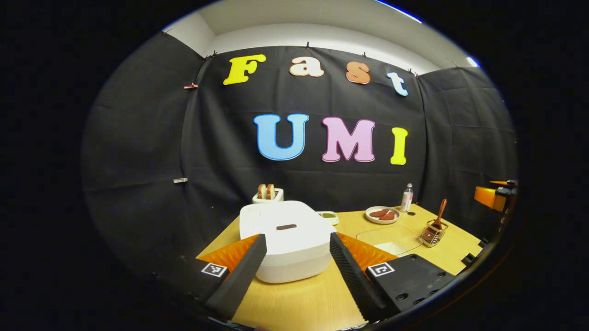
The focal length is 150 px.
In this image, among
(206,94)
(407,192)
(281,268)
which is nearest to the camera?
(281,268)

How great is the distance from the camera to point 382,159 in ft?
2.672

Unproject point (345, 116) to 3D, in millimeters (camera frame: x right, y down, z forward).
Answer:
(313, -373, 814)

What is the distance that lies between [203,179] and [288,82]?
34.56 inches

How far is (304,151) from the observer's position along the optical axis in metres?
0.836

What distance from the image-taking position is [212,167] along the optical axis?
31.80 inches

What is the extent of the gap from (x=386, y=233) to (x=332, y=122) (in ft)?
2.423

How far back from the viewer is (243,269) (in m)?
0.076

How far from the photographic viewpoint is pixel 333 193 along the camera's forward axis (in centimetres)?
86.0

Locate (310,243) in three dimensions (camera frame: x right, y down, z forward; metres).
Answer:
(0.031, 0.170, 0.259)

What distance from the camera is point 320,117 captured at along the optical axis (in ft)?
2.686

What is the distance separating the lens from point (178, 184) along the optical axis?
682mm

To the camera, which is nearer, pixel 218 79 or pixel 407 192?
pixel 407 192

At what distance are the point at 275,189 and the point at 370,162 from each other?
1.952 ft

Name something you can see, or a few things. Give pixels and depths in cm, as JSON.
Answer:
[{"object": "white rice cooker", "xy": [287, 239], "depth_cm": 27.6}]

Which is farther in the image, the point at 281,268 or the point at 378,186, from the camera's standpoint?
the point at 378,186

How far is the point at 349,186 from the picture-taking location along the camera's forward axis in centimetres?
84.8

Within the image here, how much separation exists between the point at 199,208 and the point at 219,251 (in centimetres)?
91.0
